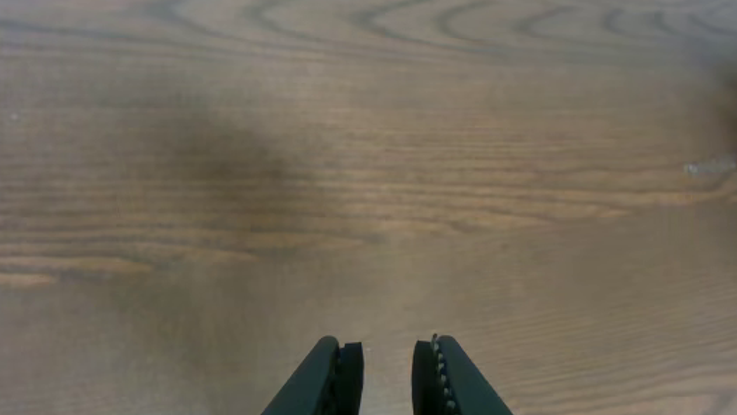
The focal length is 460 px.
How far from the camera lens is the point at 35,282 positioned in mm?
320

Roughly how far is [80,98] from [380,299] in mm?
295

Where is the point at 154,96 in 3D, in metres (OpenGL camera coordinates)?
(-0.182, 0.095, -0.396)

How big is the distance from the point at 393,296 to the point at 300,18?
0.295 metres

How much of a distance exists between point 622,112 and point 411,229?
1.026 feet

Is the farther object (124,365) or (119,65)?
(119,65)

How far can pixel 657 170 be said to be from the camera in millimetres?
490

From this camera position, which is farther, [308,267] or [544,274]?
[544,274]

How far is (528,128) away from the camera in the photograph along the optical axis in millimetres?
472

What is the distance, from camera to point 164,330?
325mm

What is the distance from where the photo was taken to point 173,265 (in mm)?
343

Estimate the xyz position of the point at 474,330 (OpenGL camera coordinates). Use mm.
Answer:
(87, -101, -372)

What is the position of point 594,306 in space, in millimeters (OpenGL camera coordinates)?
(207, -90, -405)

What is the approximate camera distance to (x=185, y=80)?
0.408 m

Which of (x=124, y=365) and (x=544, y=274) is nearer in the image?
(x=124, y=365)

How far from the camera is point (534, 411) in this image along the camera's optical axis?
35.6cm

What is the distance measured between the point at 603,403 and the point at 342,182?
287mm

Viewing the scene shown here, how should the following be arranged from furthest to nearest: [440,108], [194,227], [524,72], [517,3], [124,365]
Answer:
[517,3], [524,72], [440,108], [194,227], [124,365]

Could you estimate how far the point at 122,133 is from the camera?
14.79 inches

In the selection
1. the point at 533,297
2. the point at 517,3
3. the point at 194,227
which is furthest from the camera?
the point at 517,3

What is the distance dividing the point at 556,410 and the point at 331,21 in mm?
419

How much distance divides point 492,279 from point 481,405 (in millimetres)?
343

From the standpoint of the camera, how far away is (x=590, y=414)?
0.364 metres
